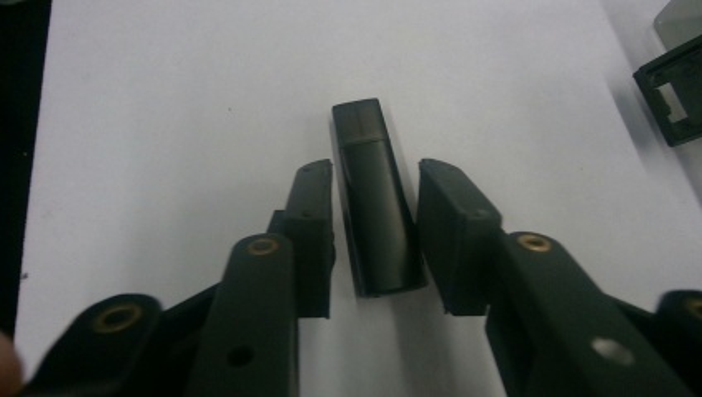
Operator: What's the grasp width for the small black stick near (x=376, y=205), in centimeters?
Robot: The small black stick near (x=376, y=205): about 1.7 cm.
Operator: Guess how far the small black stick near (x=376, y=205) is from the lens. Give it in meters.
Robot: I'd estimate 0.096 m.
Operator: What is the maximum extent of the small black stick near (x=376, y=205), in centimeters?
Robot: 6.0 cm, roughly.
